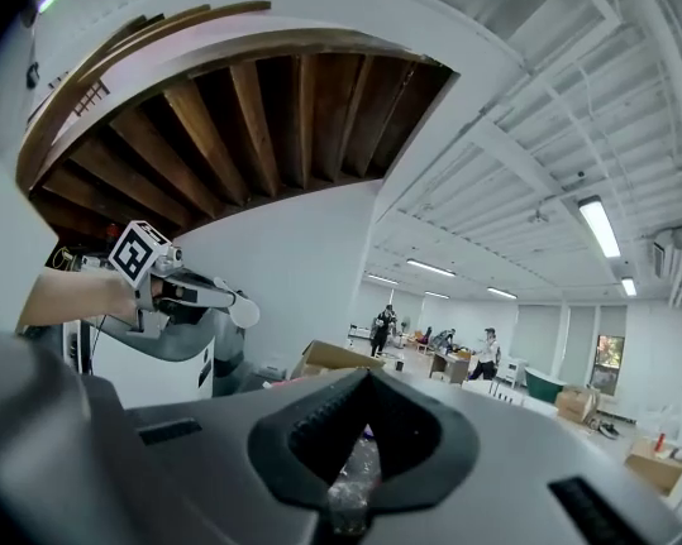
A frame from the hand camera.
How far is the point near 244,315 to the spot at pixel 415,180? Reply in plain English. Answer: ~5.5 feet
Judging from the image, how far is the spot at pixel 224,258 from the spot at pixel 504,358? Reply in plain English. Answer: 20.2 feet
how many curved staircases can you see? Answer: There is one curved staircase.
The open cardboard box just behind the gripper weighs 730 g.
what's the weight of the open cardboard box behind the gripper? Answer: It weighs 730 g.
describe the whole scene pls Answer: The gripper's dark jaws fill the bottom of the frame, with an arm and a marker cube on some equipment at left under a curved staircase with brown wooden treads. Beyond that is a big white room with strip lights on the ceiling, where a few people stand among cardboard boxes and tables. There are windows along the far side.
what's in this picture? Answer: A wide-angle gripper camera view of a white room with a curved wooden staircase overhead, a cube with a black-and-white marker at left, and people working in the background.
